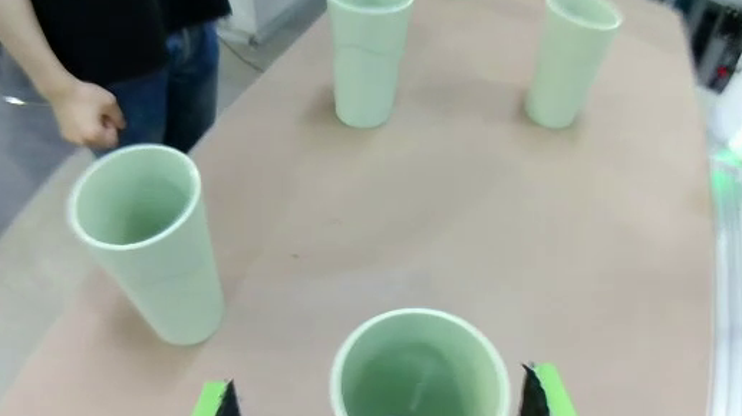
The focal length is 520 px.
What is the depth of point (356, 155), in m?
0.566
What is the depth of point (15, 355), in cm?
131.7
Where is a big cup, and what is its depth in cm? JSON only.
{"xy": [382, 13], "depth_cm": 45.7}
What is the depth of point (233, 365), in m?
0.416
